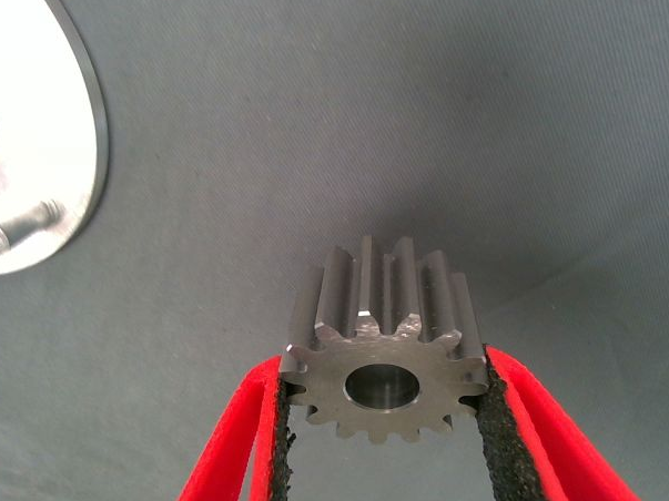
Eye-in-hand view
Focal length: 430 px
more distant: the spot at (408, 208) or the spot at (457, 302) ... The spot at (408, 208)
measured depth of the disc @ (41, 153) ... 149 millimeters
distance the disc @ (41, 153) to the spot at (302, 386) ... 129 millimeters
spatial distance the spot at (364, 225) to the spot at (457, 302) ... 77 millimeters
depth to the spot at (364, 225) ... 161 millimeters
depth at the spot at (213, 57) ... 136 millimeters
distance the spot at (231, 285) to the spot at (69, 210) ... 65 millimeters
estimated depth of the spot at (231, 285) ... 176 millimeters
